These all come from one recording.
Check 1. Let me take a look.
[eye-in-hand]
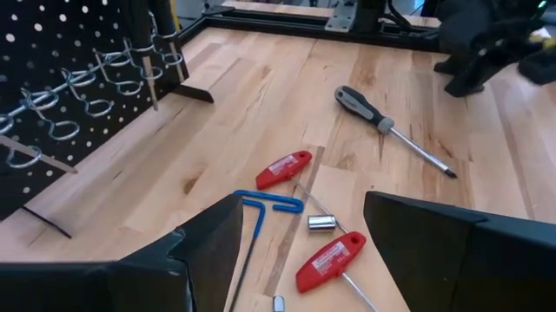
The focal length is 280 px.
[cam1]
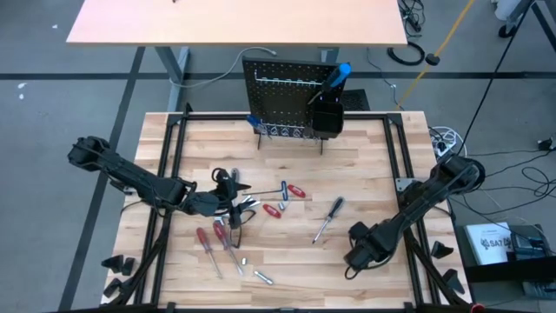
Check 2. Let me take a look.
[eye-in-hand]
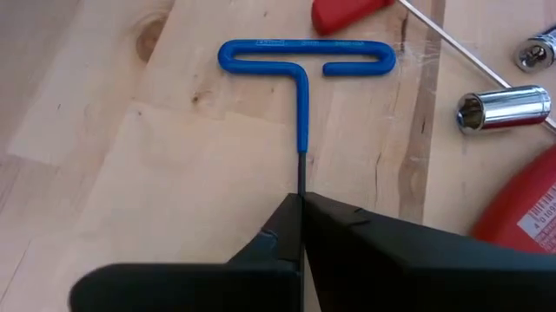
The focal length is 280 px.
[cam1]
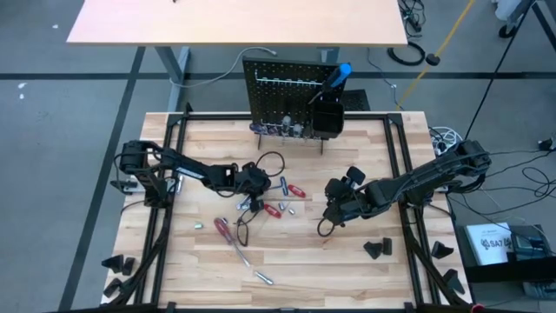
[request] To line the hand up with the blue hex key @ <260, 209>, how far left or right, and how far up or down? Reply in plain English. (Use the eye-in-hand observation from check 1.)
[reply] Needs 1.3 in to the left and 3.9 in down to point at the blue hex key @ <260, 209>.
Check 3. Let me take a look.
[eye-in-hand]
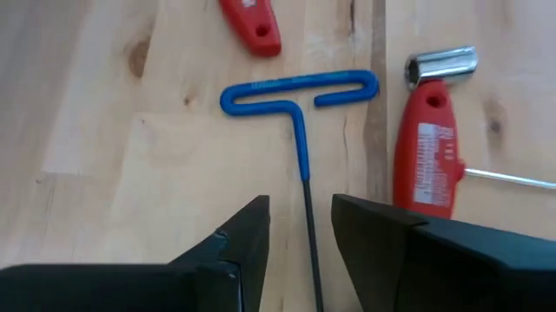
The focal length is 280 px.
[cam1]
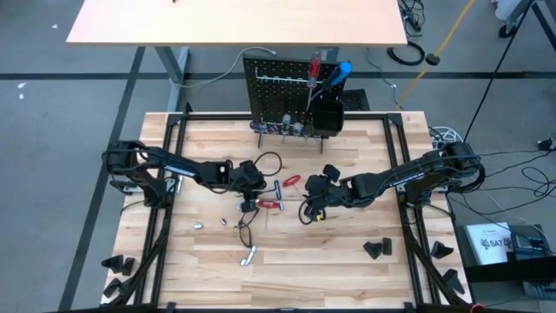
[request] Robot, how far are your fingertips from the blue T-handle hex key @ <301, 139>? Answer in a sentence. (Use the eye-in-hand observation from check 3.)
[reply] The gap is 1.5 in.
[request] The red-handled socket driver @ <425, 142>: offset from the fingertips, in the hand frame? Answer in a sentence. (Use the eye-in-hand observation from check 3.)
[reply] Shift 2.0 in to the right, 0.8 in up and 0.7 in forward.
